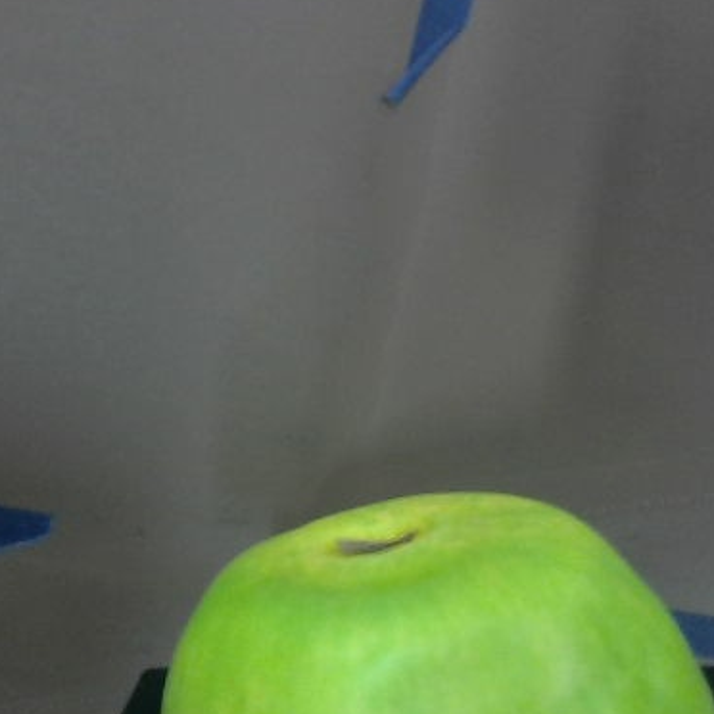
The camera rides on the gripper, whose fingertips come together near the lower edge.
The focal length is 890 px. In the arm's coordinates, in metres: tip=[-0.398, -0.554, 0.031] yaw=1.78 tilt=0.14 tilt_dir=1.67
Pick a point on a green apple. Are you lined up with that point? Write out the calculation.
Green apple: pixel (423, 663)
Spot straight below the gripper: (399, 622)
Offset right in the image ≈ -0.008 m, ignoring height (the point only appears right of the landing spot because of the viewpoint)
Offset up in the image ≈ 0.019 m, ignoring height (the point only appears below the landing spot because of the viewpoint)
Image right, in the arm's axes = (cos(yaw), sin(yaw)) = (cos(1.78), sin(1.78)) = (-0.208, 0.978)
Image up, in the arm's axes = (-sin(yaw), cos(yaw)) = (-0.978, -0.208)
Move = offset right · image right + offset up · image up = -0.008 · (-0.208, 0.978) + 0.019 · (-0.978, -0.208) = (-0.017, -0.012) m
Goal = tip + move = (-0.398, -0.554) + (-0.017, -0.012) = (-0.415, -0.566) m
Distance to move = √((-0.017)² + (-0.012)²) = 0.021 m
Lined up (within 0.02 m)? 0.021 ≥ 0.02, so no
